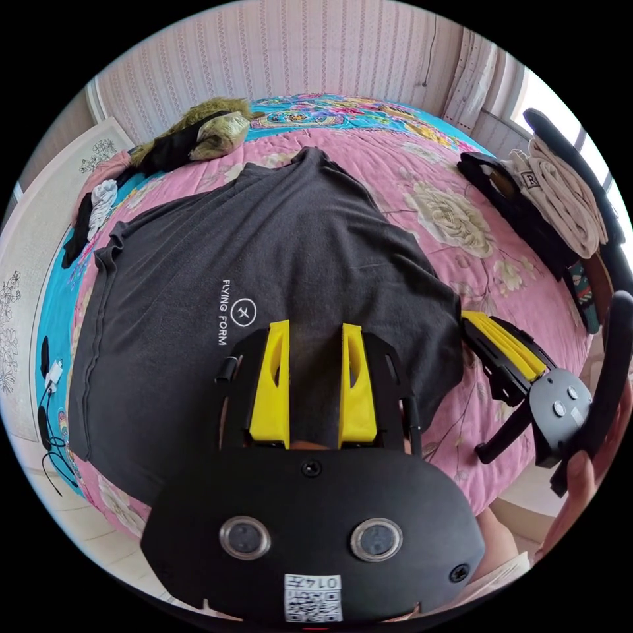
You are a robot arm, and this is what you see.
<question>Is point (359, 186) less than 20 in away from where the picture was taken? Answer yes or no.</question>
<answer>yes</answer>
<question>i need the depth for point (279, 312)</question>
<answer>~6.7 in</answer>
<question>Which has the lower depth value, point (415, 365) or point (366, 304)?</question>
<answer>point (415, 365)</answer>
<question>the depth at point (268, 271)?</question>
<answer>~7.2 in</answer>
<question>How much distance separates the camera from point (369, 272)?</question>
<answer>~7.5 in</answer>
